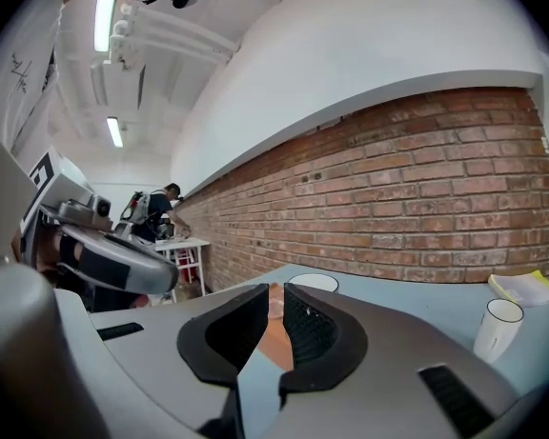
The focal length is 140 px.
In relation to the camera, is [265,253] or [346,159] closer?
[346,159]

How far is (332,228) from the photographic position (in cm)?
60.3

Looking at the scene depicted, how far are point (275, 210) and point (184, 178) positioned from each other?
1985mm

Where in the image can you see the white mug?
(498, 329)

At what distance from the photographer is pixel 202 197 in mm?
1779

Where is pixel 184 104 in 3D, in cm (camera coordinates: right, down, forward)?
(-159.1, -203.7, 186.0)

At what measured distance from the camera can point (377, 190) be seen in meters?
0.46

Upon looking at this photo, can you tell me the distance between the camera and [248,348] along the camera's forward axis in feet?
0.25

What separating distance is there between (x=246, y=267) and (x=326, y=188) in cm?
83.5

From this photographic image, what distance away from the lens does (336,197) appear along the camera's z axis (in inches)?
22.87

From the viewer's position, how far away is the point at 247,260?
1.08 meters

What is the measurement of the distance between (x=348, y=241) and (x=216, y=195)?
1.31 metres

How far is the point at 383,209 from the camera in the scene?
453mm

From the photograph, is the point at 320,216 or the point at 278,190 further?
the point at 278,190

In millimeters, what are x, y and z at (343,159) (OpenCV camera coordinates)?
(292, -252, 546)

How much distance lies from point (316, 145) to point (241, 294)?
709mm

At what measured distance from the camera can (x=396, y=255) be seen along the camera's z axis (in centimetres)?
42.3

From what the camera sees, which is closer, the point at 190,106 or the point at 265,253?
the point at 265,253
